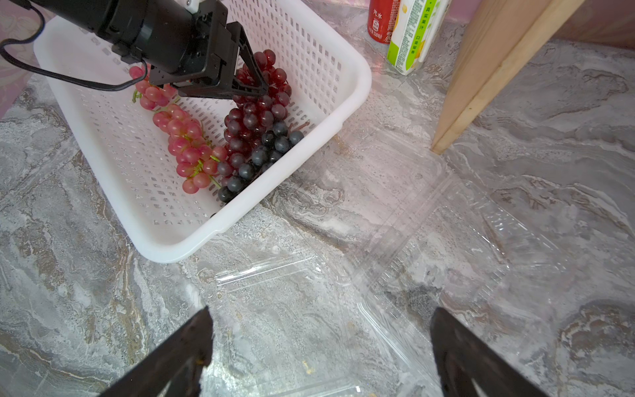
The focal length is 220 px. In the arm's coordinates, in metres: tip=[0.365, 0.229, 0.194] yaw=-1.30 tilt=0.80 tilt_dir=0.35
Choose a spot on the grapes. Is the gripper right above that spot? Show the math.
Grapes: pixel (254, 113)
Where the gripper would land: (331, 293)
Error right in the image ≈ -0.094 m
Error up in the image ≈ 0.199 m
Image right, in the arm's axes = (cos(yaw), sin(yaw)) = (cos(-1.30), sin(-1.30)) = (0.267, -0.964)
Image up, in the arm's axes = (-sin(yaw), cos(yaw)) = (0.964, 0.267)
Move = error right × image right + error up × image up = -0.094 × (0.267, -0.964) + 0.199 × (0.964, 0.267) = (0.167, 0.144) m
Target = tip + move = (0.365, 0.229) + (0.167, 0.144) = (0.532, 0.373) m
Distance to move = √(0.167² + 0.144²) = 0.221 m
Lined up (within 0.02 m)? 0.221 ≥ 0.02, so no
